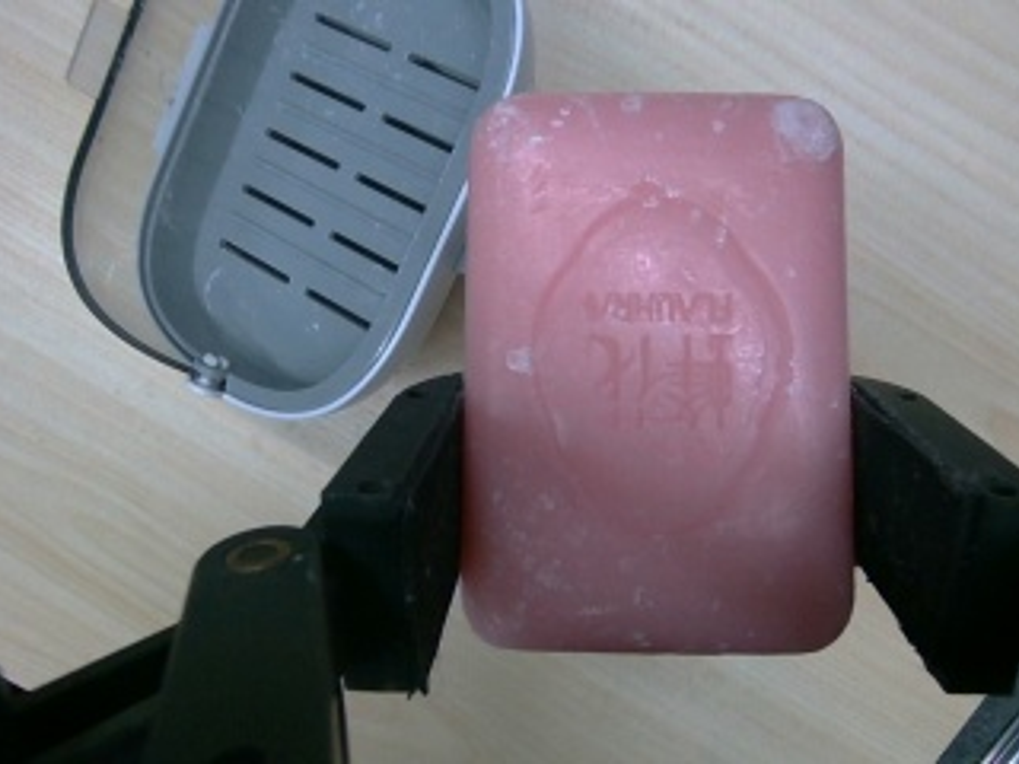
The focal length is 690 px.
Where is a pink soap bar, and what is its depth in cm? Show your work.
Location: (657, 495)
Endpoints: (657, 97), (657, 650)
Apparent span = 650 − 97 = 553 px
Real span ≈ 7.0 cm
Depth = focal length × real span ÷ apparent span = 690 × 7.0 ÷ 553 = 8.7 cm
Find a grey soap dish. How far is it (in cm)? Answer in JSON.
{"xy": [269, 186], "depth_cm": 18.3}
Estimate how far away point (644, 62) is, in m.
0.209
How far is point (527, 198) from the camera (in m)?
0.088
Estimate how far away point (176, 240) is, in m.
0.182
